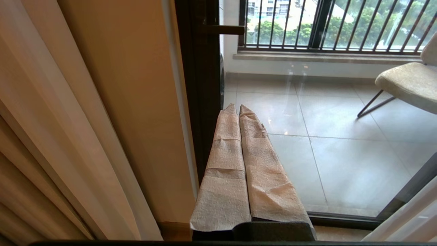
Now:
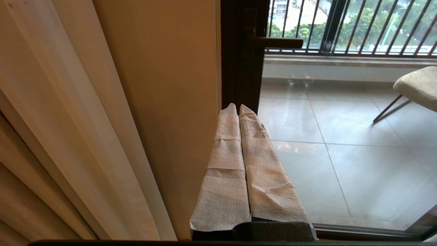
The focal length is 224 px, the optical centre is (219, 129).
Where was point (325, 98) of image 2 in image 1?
[313, 93]
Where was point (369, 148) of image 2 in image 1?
[351, 141]
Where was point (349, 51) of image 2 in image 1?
[336, 48]
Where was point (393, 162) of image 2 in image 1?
[373, 154]
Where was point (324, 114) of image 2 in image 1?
[310, 109]
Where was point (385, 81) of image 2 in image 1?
[372, 78]
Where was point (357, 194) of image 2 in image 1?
[335, 183]
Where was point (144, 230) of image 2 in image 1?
[116, 201]
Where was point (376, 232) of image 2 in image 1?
[348, 218]
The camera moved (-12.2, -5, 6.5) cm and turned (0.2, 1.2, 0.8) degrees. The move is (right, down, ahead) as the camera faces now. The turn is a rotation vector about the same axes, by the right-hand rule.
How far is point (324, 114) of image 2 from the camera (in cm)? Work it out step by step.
In image 1: (310, 109)
Lens distortion: small
Without the rotation = (310, 109) rotated by (-0.2, -1.2, -0.8) degrees = (304, 109)
Parallax in x = 304 − 324 = -20 px
Pixels from centre = 304 − 219 = 85 px
Depth = (focal length × move right − pixels from centre × move ahead) / parallax = (224 × (-12.2) − 85 × 6.5) / (-20) = (-2732.8 − 552.5) / (-20) = -3285.3 / (-20) = 164.3 cm
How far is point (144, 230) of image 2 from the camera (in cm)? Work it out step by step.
In image 1: (116, 201)
Lens distortion: small
Without the rotation = (116, 201) rotated by (-0.2, -1.2, -0.8) degrees = (111, 204)
Parallax in x = 111 − 144 = -33 px
Pixels from centre = 111 − 219 = -108 px
Depth = (focal length × move right − pixels from centre × move ahead) / parallax = (224 × (-12.2) − (-108) × 6.5) / (-33) = (-2732.8 − (-702)) / (-33) = -2030.8 / (-33) = 61.5 cm
